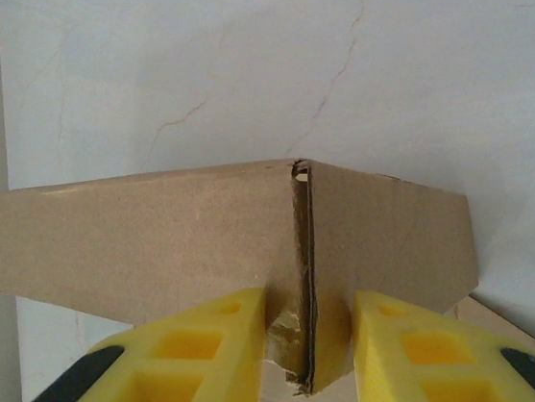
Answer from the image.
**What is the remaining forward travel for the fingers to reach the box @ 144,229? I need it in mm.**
28 millimeters

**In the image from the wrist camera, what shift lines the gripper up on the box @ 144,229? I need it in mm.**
52 millimeters to the left and 3 millimeters up

